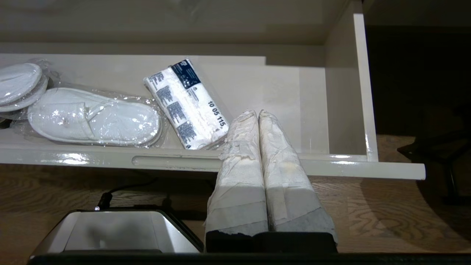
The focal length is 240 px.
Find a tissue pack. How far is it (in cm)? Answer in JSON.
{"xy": [187, 103], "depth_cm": 48.1}
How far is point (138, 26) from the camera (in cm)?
49.5
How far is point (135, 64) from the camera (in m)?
0.549
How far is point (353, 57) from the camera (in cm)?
38.8
